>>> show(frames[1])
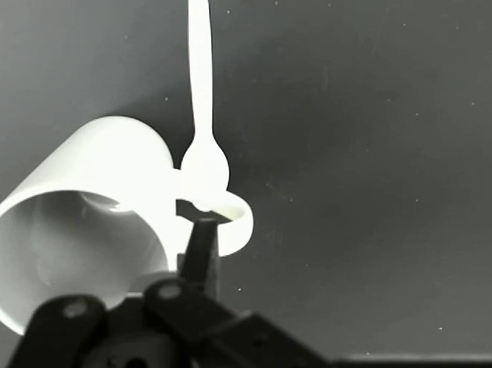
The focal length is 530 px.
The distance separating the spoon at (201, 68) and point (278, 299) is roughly 18.4 cm.
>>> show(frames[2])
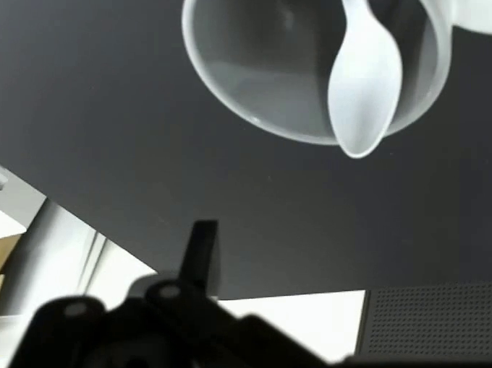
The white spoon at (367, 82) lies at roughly 18.3 cm from the camera.
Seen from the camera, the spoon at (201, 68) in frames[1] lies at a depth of 33.0 cm.
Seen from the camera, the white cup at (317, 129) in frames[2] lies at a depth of 19.8 cm.
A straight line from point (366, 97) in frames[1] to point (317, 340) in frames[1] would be 19.9 cm long.
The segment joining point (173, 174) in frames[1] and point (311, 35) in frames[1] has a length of 12.3 cm.
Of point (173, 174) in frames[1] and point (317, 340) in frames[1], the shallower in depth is point (173, 174) in frames[1].
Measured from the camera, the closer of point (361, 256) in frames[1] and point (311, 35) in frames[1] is point (311, 35) in frames[1].
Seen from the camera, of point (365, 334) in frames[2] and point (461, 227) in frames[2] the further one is point (365, 334) in frames[2].
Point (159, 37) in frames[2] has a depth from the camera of 35.9 cm.
